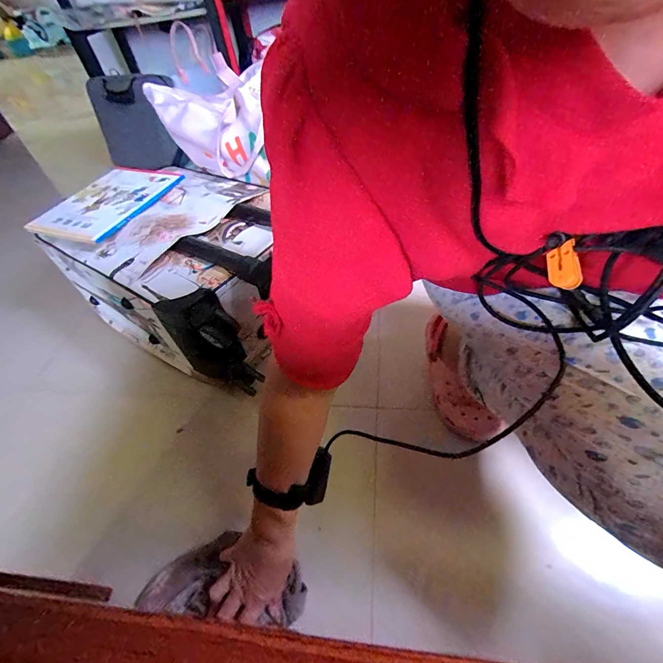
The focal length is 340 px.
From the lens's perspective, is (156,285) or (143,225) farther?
(143,225)

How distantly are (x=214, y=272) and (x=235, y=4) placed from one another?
1.275 m

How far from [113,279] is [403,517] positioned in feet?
2.127

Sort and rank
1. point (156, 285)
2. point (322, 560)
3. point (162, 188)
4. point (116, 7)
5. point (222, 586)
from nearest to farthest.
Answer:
1. point (222, 586)
2. point (322, 560)
3. point (156, 285)
4. point (162, 188)
5. point (116, 7)

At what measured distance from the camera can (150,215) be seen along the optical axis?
740 millimetres

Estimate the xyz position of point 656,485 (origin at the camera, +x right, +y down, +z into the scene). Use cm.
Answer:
(25.6, 12.1, 27.1)

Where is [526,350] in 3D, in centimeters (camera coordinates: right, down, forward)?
(20.2, 1.9, 35.7)

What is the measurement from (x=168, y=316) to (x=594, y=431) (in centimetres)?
56.6

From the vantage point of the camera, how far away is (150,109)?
1.348 meters

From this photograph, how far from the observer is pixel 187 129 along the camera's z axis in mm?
843

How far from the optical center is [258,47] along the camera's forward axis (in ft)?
4.223

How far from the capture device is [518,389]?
367 mm

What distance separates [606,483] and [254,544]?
0.384m

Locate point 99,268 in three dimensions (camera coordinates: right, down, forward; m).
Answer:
(-0.452, -0.123, 0.665)

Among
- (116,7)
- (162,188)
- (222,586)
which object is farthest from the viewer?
(116,7)

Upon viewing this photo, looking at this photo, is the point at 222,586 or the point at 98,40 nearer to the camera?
the point at 222,586

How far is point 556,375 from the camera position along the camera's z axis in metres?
0.330

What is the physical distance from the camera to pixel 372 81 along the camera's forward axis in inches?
8.45

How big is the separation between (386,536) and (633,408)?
379 mm

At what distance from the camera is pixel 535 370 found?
34.5 centimetres

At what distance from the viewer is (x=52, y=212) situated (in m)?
0.727

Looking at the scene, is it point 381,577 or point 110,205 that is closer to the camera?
point 381,577

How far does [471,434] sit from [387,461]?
149 mm
